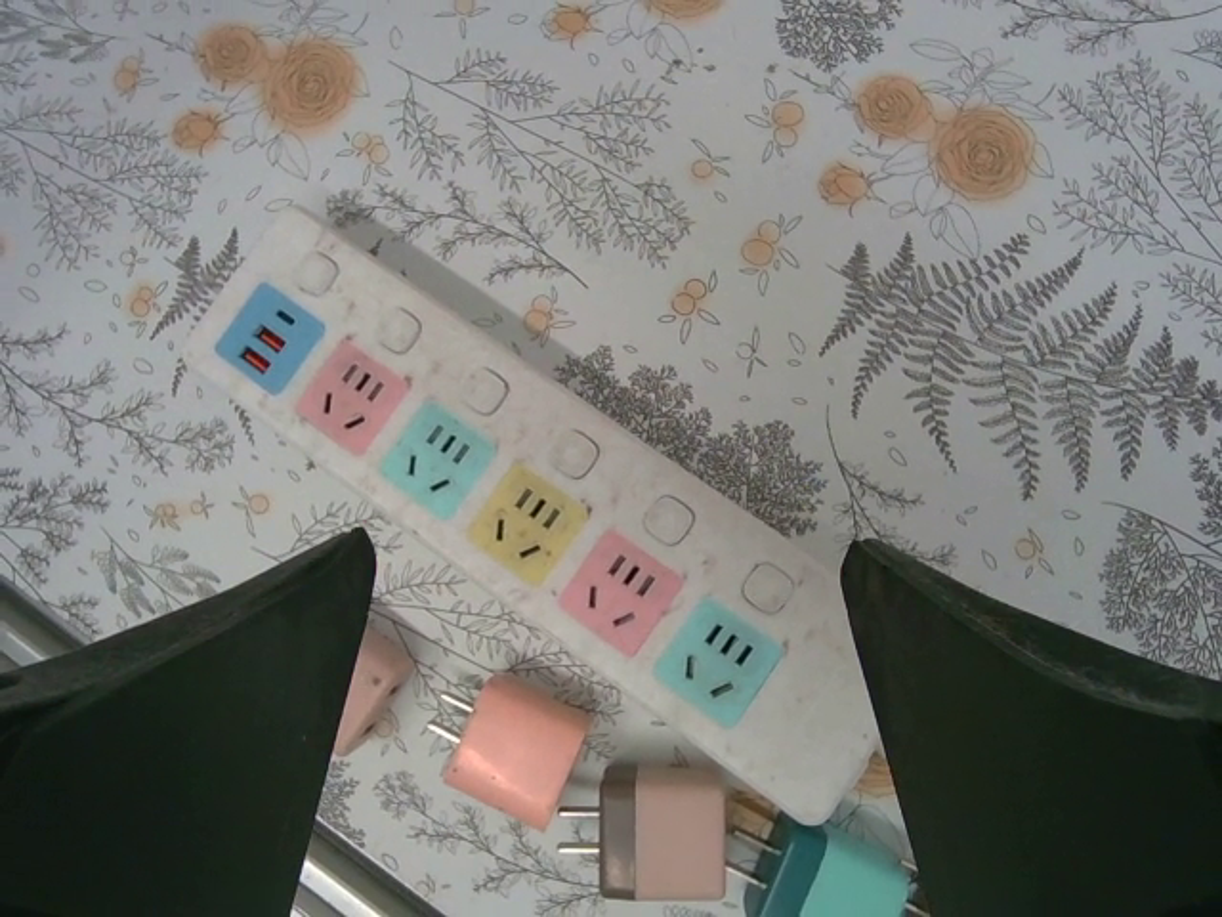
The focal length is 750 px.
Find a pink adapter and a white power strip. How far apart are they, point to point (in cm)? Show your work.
Pink adapter: at (384, 667), depth ≈ 28.1 cm
White power strip: at (663, 583), depth ≈ 26.8 cm
Gap across the image ≈ 10.9 cm
Depth gap = 28.1 - 26.8 = 1.3 cm
Straight-line distance = √(gap across the image² + depth gap²) = √(10.9² + 1.3²) = 11.0 cm
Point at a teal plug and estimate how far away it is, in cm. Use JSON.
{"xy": [812, 870], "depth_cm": 25.6}
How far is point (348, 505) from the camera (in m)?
0.313
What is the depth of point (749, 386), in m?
0.302
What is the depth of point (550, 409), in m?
0.278
